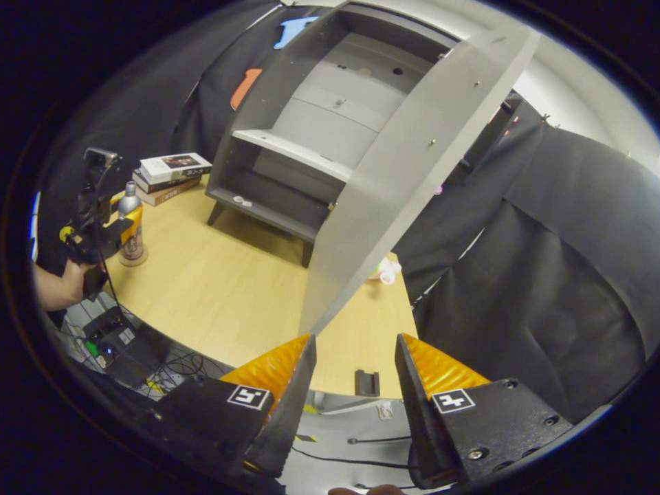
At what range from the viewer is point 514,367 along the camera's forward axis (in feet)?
1.97

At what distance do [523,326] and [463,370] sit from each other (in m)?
1.04

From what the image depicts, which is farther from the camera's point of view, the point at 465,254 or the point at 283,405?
the point at 465,254

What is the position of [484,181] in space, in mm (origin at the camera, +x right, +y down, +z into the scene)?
(810, -417, 915)

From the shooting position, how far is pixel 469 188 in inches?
37.68

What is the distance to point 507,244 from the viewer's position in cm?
85.8

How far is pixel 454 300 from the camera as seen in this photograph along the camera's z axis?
1.09 metres

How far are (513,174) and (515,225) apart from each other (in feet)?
1.14

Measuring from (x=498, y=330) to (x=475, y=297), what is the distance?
256mm

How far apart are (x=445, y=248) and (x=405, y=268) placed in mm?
286

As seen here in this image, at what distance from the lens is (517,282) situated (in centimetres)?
75.4

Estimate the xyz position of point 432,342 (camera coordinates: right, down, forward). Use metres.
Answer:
(0.603, 0.652, 1.107)

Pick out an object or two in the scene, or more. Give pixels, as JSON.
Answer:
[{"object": "box", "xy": [115, 340]}, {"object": "cabinet", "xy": [301, 137]}]

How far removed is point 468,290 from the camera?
3.339ft

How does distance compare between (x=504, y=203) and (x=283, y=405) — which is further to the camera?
(x=504, y=203)

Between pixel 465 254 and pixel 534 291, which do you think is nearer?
pixel 534 291

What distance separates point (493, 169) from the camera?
0.87 meters

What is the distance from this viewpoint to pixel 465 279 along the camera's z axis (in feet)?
3.51
